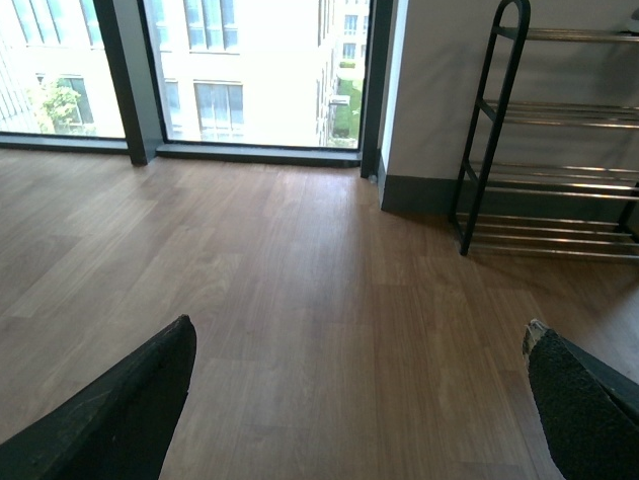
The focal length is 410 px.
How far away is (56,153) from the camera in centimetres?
156.5

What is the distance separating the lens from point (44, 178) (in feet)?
4.453

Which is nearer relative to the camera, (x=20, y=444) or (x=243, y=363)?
(x=20, y=444)

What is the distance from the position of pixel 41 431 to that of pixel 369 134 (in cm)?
143.0

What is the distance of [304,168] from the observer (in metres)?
1.483

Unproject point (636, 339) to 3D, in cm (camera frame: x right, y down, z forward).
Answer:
(61.3, 19.3, 77.4)

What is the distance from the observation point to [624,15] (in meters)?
0.904

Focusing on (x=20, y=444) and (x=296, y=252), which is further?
(x=296, y=252)

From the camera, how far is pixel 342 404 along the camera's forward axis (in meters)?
0.643

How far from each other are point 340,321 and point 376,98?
858 millimetres

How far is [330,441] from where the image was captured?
59.2cm

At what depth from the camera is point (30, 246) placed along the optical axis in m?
1.004

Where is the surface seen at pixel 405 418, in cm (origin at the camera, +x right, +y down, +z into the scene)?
(13.4, 27.9, 62.5)

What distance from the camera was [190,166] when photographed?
147.9 centimetres

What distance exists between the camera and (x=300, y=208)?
121.3cm

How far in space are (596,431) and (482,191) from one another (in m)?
0.951

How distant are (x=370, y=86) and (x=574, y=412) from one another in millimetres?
1380

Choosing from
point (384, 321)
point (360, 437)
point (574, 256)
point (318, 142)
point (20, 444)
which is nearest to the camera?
point (20, 444)

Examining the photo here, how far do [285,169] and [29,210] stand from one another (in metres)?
0.798

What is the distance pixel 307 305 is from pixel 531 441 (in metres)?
0.451

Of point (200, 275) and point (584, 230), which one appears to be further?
point (584, 230)

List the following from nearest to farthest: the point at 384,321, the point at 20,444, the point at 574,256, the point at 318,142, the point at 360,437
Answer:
1. the point at 20,444
2. the point at 360,437
3. the point at 384,321
4. the point at 574,256
5. the point at 318,142

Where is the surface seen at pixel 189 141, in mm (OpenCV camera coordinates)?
(-553, -420, 1724)
